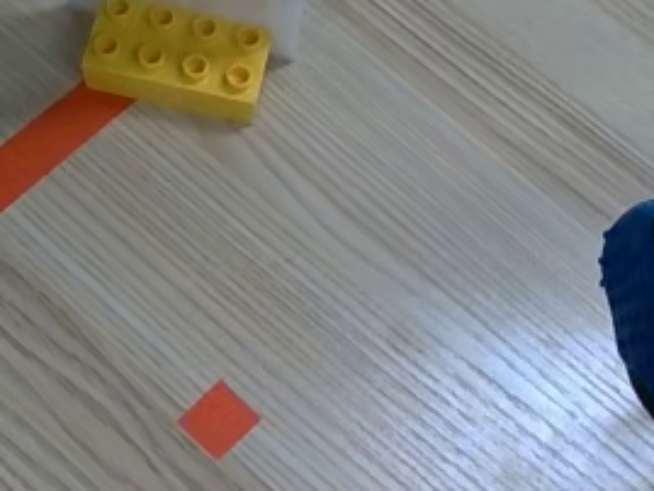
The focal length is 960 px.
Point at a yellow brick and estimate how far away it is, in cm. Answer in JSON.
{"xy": [159, 54], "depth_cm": 35.3}
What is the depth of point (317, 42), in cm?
39.2
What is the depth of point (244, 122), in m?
0.368
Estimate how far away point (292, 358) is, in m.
0.334
